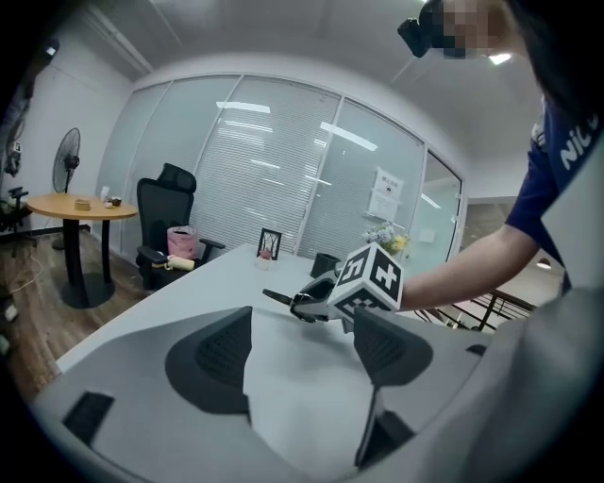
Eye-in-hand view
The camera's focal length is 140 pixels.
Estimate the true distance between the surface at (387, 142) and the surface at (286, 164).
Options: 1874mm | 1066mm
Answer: 1066mm
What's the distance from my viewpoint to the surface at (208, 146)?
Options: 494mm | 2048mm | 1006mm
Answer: 1006mm
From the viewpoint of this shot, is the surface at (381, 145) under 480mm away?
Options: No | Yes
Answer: No
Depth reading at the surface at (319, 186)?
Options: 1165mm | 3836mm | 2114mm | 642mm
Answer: 1165mm
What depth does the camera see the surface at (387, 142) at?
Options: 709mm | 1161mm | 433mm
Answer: 1161mm
